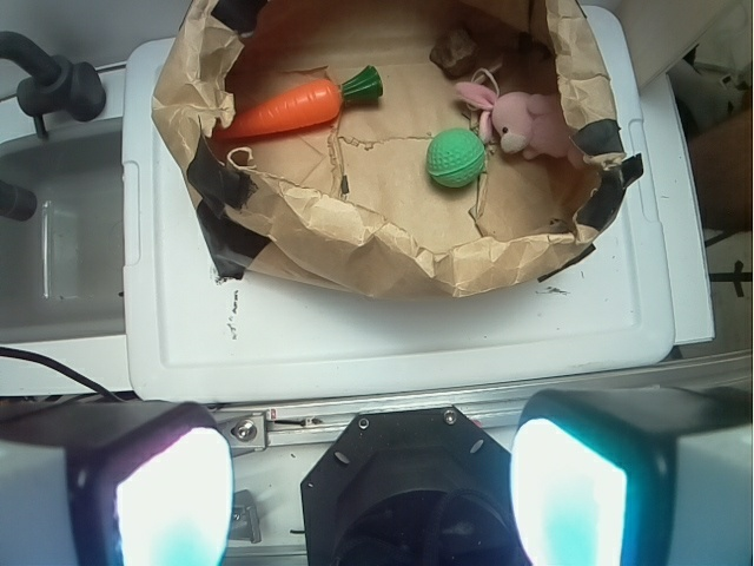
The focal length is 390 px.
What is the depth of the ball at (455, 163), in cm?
27.1
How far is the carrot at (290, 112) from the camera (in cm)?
29.8
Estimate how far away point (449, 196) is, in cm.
29.4
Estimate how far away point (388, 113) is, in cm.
30.0
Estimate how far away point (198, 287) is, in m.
0.291
